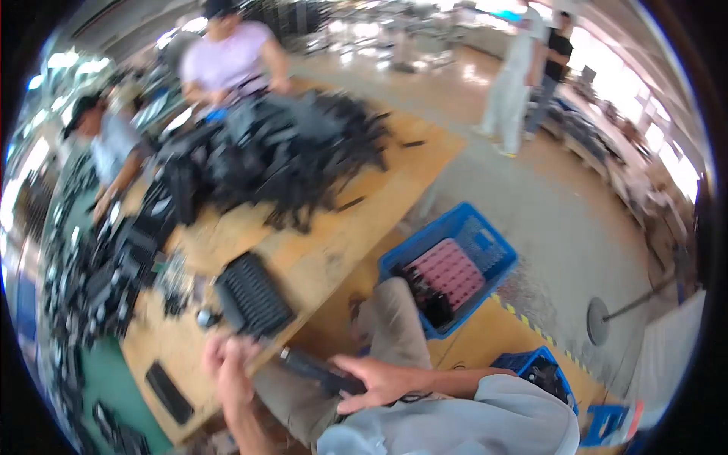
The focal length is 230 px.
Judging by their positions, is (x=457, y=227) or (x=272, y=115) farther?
(x=457, y=227)

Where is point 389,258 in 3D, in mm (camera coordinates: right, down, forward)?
(137, 117, 1006)

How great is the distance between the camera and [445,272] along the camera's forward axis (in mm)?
1191

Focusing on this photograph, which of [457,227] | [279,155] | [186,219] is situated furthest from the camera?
[457,227]

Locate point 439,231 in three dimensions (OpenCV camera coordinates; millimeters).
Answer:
(410, 0, 1116)

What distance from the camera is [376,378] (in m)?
0.298

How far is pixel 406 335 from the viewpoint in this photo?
1.961 feet

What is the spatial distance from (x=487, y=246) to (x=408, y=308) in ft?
2.307

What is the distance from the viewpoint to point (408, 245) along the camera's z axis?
3.317ft

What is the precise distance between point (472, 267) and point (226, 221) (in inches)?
48.15

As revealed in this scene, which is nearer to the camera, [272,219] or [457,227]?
[272,219]

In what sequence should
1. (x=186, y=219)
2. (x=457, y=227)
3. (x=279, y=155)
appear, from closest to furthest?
(x=279, y=155) → (x=186, y=219) → (x=457, y=227)

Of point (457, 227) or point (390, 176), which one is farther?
point (457, 227)

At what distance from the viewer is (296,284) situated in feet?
1.455

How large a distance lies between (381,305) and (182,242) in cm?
61.2

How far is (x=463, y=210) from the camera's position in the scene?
1.121 metres

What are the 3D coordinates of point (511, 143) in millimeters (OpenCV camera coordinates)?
(1379, -793, 1647)

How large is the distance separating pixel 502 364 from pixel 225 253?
3.983 feet

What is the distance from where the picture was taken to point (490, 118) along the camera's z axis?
1.600 meters

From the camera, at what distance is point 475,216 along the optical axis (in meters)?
1.085

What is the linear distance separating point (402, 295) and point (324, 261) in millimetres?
328

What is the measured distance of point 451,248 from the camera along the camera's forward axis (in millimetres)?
1279

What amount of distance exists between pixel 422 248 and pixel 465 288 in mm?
342
